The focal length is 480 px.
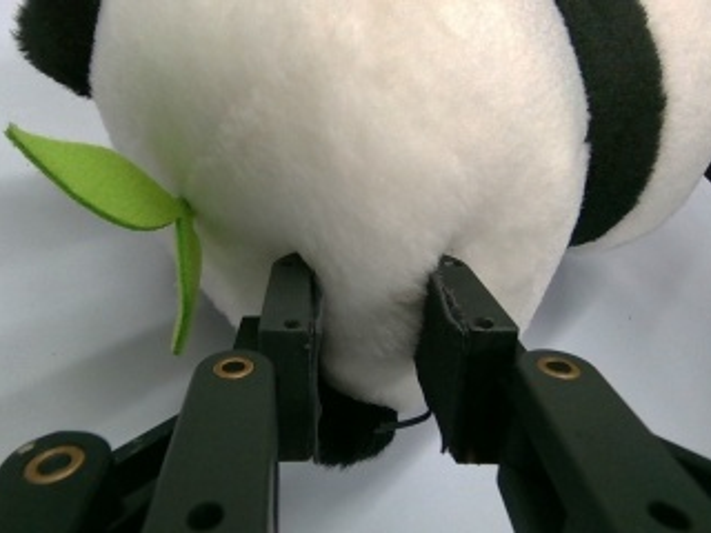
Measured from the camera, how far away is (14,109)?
153 mm

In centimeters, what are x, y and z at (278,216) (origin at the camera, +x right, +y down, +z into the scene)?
(-1.5, -1.0, 9.2)

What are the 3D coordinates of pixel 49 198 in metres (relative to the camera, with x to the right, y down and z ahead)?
(-0.096, -0.021, 0.144)

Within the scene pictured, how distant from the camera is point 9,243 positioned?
0.131 m

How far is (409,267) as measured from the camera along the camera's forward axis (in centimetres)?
9.1

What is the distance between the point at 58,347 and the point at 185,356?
34mm

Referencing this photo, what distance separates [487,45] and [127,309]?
4.63 inches

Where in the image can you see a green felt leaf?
(92, 178)

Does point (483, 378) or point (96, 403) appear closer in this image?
point (483, 378)

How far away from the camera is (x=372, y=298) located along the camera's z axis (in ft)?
0.307

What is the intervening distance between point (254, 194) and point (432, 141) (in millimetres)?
37

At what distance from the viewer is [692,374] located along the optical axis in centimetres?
26.9

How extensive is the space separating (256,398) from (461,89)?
0.240 ft

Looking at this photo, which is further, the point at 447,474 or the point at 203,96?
the point at 447,474

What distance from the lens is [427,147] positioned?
9.7 cm

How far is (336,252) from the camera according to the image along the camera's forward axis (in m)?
0.090

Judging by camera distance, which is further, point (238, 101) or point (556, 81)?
point (556, 81)

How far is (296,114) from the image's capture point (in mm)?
93
